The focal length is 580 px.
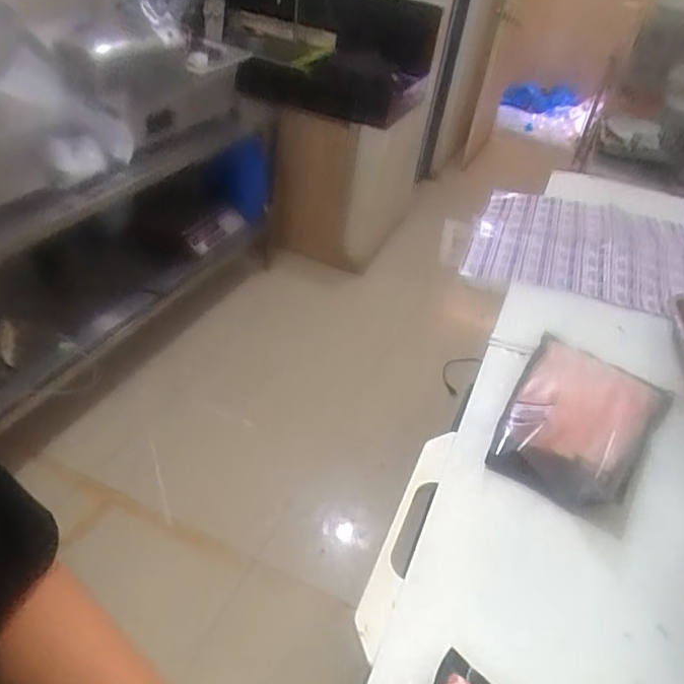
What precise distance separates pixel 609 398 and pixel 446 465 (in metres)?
0.248

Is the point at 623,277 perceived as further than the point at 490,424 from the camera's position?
Yes

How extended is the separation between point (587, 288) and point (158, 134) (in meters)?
1.342

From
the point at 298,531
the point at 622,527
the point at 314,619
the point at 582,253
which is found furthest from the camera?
the point at 298,531

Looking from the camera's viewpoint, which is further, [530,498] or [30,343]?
[30,343]

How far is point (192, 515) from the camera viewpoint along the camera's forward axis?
232.6 cm

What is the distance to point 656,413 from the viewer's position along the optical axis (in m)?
0.788

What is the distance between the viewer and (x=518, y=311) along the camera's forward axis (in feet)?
3.503

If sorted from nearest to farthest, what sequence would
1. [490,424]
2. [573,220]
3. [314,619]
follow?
[490,424] → [573,220] → [314,619]

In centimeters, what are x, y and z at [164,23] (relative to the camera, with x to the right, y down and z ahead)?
(-55.2, -99.1, 179.6)

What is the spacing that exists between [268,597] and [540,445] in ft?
3.360

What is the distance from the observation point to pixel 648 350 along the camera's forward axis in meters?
1.023

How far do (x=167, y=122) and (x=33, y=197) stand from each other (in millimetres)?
458

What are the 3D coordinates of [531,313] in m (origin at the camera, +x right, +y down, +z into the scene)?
(0.353, -0.054, 1.076)

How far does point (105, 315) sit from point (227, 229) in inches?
26.66

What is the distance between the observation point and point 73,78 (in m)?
1.758

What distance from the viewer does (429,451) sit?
0.719 metres

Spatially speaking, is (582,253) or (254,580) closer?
(582,253)

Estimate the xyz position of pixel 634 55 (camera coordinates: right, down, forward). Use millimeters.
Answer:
(1218, -1192, 2406)

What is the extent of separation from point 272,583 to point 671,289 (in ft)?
3.897

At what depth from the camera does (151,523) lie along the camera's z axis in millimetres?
1638

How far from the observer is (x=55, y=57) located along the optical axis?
1.755 metres

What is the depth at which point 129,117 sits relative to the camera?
1753mm
